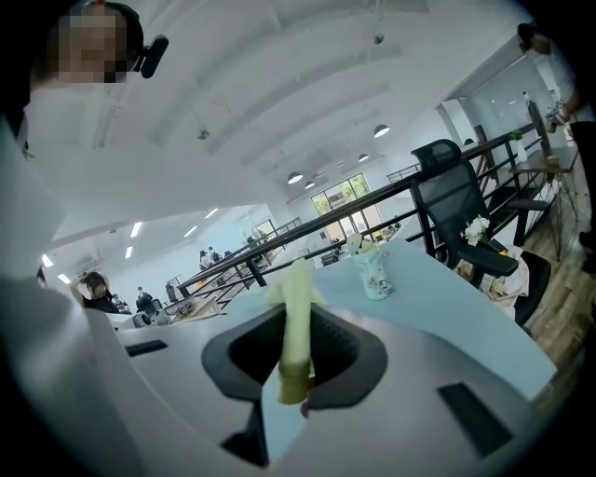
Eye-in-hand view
estimated depth of pixel (290, 145): 14.9 ft
pixel (249, 226) camera depth: 18.2 ft
pixel (355, 126) distance from lens: 14.1 ft
Euclidean pixel (249, 226)–pixel (290, 145): 11.5 ft
